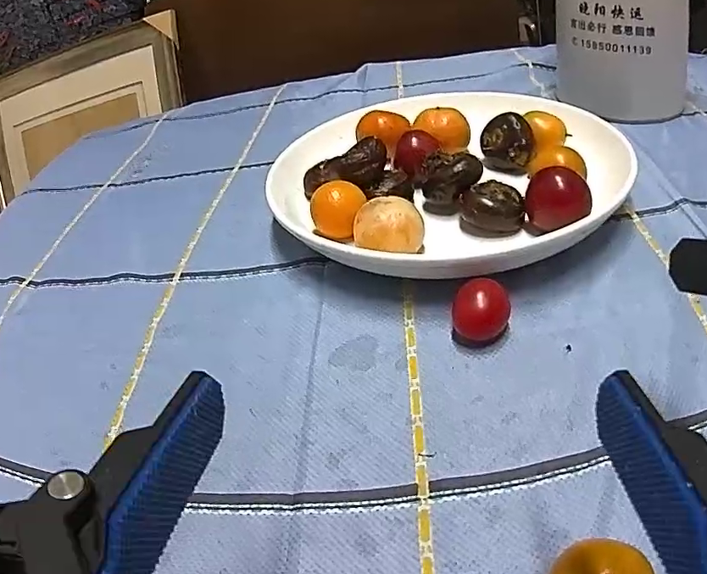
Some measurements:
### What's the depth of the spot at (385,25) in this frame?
Its depth is about 110.0 cm.

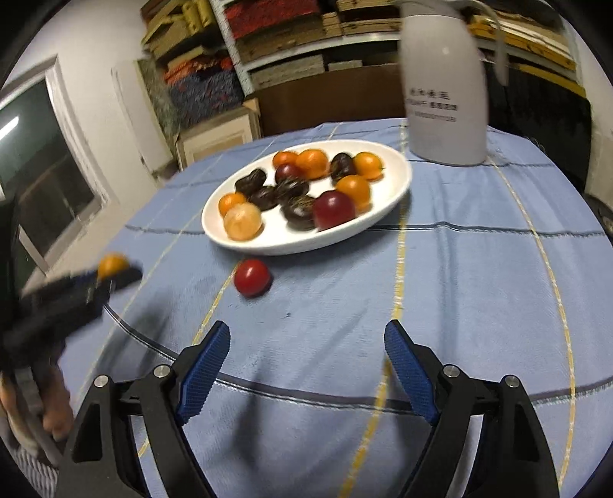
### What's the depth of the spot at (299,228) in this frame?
Its depth is about 24.2 cm.

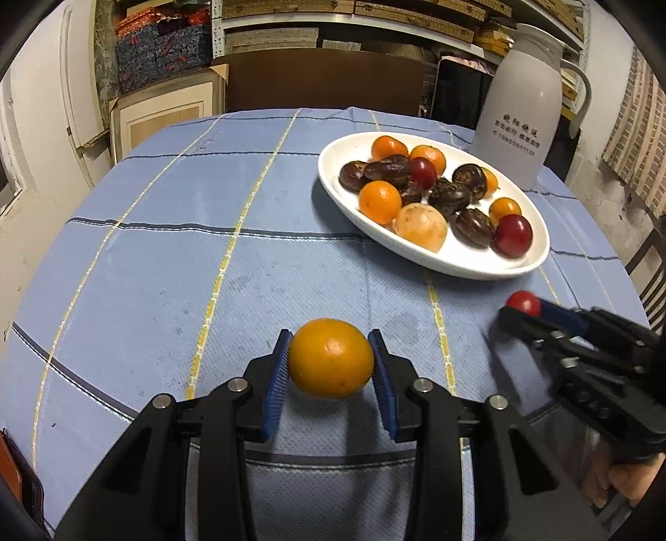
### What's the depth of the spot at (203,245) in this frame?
Its depth is about 19.8 cm.

